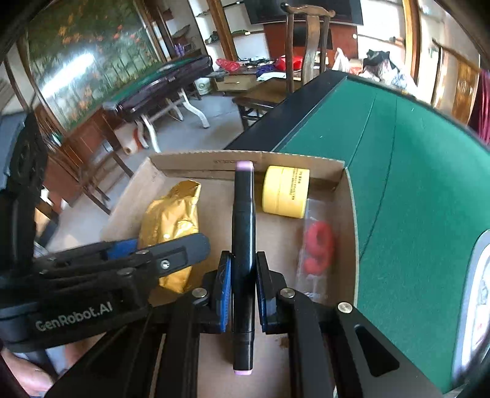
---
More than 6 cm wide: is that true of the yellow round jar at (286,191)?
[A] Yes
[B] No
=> [B] No
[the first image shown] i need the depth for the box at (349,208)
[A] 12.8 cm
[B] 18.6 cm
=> [A] 12.8 cm
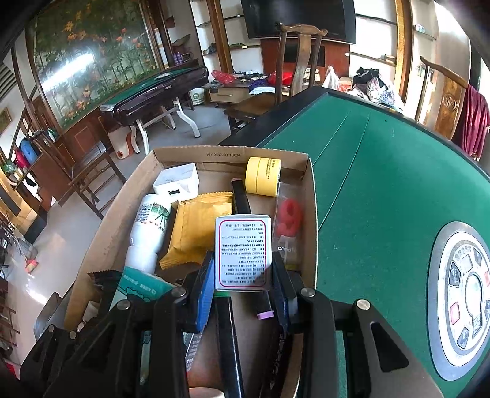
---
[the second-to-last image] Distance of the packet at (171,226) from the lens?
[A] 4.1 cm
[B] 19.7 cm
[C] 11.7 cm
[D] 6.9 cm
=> [C] 11.7 cm
